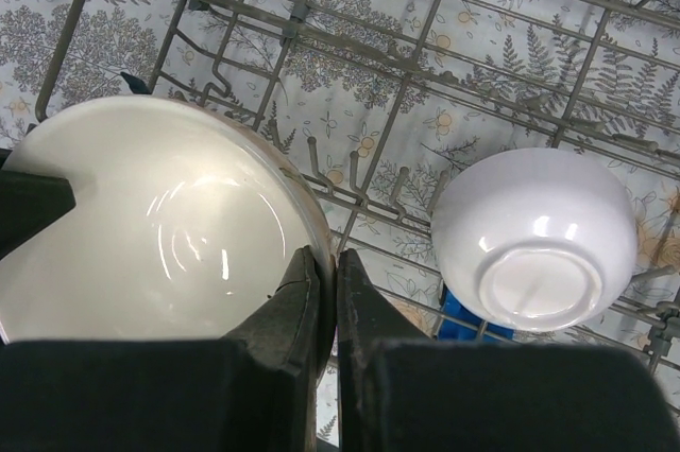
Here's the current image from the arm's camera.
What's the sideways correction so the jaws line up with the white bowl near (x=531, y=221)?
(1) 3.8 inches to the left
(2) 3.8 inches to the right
(2) 3.8 inches to the right
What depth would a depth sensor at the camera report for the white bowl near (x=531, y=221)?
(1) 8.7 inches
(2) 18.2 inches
(1) 8.7 inches
